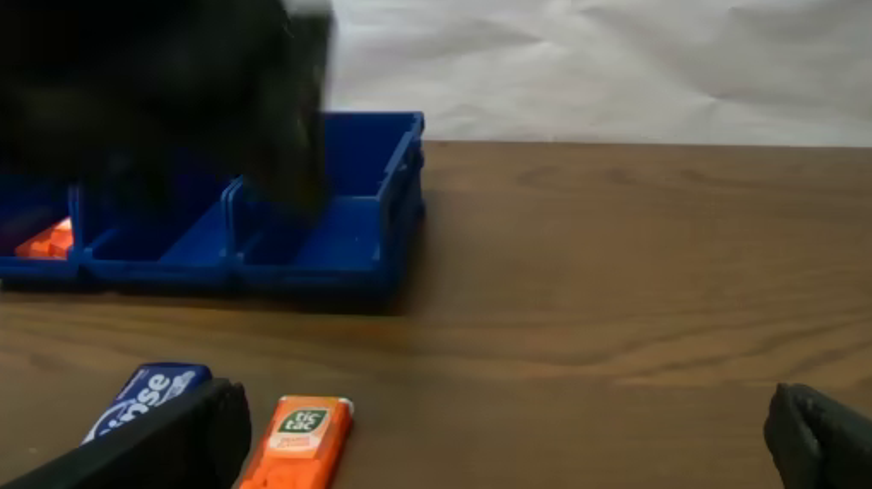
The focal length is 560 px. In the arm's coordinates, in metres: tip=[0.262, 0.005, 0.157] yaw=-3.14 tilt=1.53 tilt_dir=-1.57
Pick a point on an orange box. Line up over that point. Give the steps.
Orange box: at (289, 471)
Spot straight below the gripper: below the picture
Gap right in the picture: about -0.104 m
Gap up in the picture: about 0.087 m
Picture right, in the arm's axes = (cos(yaw), sin(yaw)) = (cos(-3.14), sin(-3.14)) = (-1.000, -0.002)
Picture up, in the arm's axes = (-sin(yaw), cos(yaw)) = (0.002, -1.000)
Move = gap right * picture right + gap up * picture up = -0.104 * (-1.000, -0.002) + 0.087 * (0.002, -1.000) = (0.104, -0.087) m
New position = tip + move = (0.262, 0.005) + (0.104, -0.087) = (0.366, -0.082) m
Length of the move = sqrt(0.104^2 + (-0.087)^2) = 0.136 m
Lined up already (within 0.02 m)? 0.136 >= 0.02, so no
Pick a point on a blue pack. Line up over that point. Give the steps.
Blue pack: at (161, 380)
Spot straight below the gripper: below the picture
Gap right in the picture: about -0.187 m
Gap up in the picture: about 0.131 m
Picture right, in the arm's axes = (cos(yaw), sin(yaw)) = (cos(-3.14), sin(-3.14)) = (-1.000, -0.002)
Picture up, in the arm's axes = (-sin(yaw), cos(yaw)) = (0.002, -1.000)
Move = gap right * picture right + gap up * picture up = -0.187 * (-1.000, -0.002) + 0.131 * (0.002, -1.000) = (0.187, -0.131) m
New position = tip + move = (0.262, 0.005) + (0.187, -0.131) = (0.449, -0.126) m
Length of the move = sqrt(0.187^2 + (-0.131)^2) = 0.228 m
Lined up already (within 0.02 m)? 0.228 >= 0.02, so no
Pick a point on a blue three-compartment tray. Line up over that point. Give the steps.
Blue three-compartment tray: at (264, 236)
Spot straight below the gripper: below the picture
Gap right in the picture: about -0.176 m
Gap up in the picture: about 0.247 m
Picture right, in the arm's axes = (cos(yaw), sin(yaw)) = (cos(-3.14), sin(-3.14)) = (-1.000, -0.002)
Picture up, in the arm's axes = (-sin(yaw), cos(yaw)) = (0.002, -1.000)
Move = gap right * picture right + gap up * picture up = -0.176 * (-1.000, -0.002) + 0.247 * (0.002, -1.000) = (0.176, -0.247) m
New position = tip + move = (0.262, 0.005) + (0.176, -0.247) = (0.438, -0.242) m
Length of the move = sqrt(0.176^2 + (-0.247)^2) = 0.303 m
Lined up already (within 0.02 m)? 0.303 >= 0.02, so no
